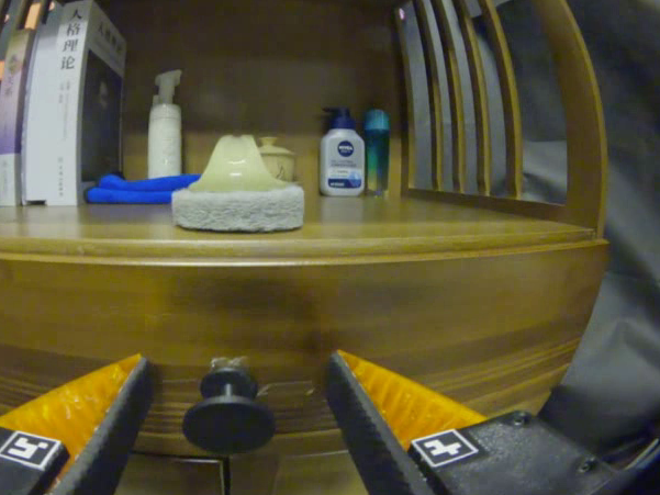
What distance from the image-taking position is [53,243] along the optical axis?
0.12 meters

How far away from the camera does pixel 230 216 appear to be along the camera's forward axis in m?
0.16

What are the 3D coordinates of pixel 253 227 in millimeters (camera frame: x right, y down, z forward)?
(-36, -11, 163)

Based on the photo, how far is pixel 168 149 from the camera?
1.294ft

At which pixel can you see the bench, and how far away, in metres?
(409,237), 0.173 metres

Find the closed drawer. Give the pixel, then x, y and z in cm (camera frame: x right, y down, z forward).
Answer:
(233, 316), at (-4.0, 3.5, 14.6)

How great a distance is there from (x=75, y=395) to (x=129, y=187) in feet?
0.91

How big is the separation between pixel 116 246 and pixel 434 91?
432 millimetres

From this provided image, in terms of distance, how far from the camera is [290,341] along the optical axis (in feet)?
0.51

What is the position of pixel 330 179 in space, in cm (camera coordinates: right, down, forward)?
(0.2, -10.5, 47.4)

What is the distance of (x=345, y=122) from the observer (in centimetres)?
46.3

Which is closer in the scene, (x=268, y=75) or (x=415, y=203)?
(x=415, y=203)

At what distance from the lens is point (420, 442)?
7.9 centimetres

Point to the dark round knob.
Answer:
[228,418]

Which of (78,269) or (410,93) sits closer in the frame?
(78,269)

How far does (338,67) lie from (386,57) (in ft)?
0.28

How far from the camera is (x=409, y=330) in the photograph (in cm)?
17.2

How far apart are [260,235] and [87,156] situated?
0.28 m

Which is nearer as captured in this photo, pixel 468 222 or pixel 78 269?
pixel 78 269

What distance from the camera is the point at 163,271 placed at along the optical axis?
0.438 feet
